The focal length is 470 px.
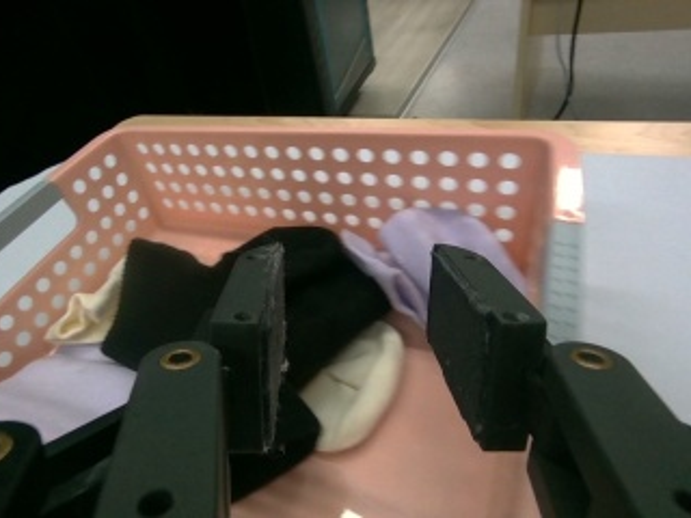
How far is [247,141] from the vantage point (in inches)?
11.20

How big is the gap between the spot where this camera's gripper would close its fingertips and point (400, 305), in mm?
130

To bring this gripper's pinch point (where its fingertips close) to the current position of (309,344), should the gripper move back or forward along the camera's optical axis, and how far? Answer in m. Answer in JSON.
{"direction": "forward", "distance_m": 0.112}

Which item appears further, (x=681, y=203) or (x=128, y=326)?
(x=681, y=203)

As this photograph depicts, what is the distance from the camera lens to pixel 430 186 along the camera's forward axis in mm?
259

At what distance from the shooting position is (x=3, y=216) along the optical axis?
0.26m

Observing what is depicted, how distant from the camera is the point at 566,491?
66mm

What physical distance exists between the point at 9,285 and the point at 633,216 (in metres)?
0.46

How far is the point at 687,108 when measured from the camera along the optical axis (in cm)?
151.4

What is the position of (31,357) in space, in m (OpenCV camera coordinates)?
(-0.187, 0.059, 0.269)

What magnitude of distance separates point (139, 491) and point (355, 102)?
6.597ft

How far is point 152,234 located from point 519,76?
1394 millimetres

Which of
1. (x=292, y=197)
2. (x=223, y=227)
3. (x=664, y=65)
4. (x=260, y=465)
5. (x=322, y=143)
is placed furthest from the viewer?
(x=664, y=65)

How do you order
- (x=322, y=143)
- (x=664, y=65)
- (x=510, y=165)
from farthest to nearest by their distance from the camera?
1. (x=664, y=65)
2. (x=322, y=143)
3. (x=510, y=165)

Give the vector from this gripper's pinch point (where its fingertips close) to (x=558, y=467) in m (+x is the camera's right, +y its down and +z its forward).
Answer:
(0.028, 0.024, -0.044)

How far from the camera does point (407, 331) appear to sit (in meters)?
0.25

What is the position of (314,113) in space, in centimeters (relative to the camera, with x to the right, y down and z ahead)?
(-10.6, -49.2, 157.8)

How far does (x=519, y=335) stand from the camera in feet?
0.24

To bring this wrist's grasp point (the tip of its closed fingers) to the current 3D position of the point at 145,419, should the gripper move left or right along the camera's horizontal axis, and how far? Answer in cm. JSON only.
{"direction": "left", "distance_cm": 2.7}

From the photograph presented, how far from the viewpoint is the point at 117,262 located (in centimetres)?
32.2

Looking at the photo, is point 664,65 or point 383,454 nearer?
point 383,454

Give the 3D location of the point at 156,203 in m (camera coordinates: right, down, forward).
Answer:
(-0.144, -0.042, 0.350)

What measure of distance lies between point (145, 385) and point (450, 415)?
182 millimetres

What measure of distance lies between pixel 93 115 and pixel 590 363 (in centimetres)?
155.6

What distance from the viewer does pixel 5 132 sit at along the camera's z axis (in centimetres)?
110.7

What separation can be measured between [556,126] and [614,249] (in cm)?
17.0

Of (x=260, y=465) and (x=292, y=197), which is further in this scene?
(x=292, y=197)
